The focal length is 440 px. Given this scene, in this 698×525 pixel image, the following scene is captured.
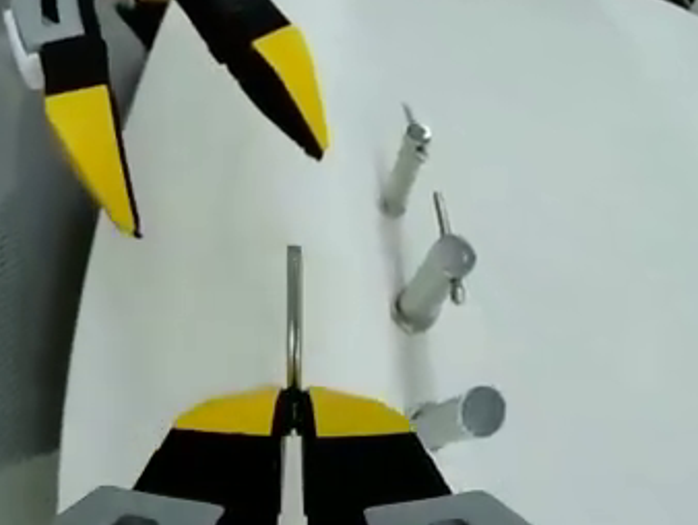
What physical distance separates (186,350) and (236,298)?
37 mm

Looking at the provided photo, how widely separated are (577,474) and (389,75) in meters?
0.30

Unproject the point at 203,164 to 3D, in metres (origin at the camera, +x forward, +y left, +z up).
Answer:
(0.253, 0.089, 0.060)

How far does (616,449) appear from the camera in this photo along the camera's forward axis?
20.6 centimetres

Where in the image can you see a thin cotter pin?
[296, 315]

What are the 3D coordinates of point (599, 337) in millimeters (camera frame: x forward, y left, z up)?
(237, -156, -51)

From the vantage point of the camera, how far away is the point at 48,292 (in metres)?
0.22

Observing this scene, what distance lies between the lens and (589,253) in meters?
0.26

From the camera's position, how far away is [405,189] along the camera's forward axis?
0.23 meters

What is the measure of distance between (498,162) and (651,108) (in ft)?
0.79

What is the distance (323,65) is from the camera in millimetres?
308

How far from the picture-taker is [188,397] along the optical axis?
19.3 cm

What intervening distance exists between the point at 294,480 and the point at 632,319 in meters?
0.23

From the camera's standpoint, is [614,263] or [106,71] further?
[614,263]

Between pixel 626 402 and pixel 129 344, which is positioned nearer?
pixel 129 344

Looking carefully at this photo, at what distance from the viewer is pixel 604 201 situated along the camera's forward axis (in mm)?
285

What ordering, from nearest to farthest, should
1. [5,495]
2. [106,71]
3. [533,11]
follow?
[106,71] < [5,495] < [533,11]

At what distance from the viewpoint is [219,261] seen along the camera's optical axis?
22.7 centimetres
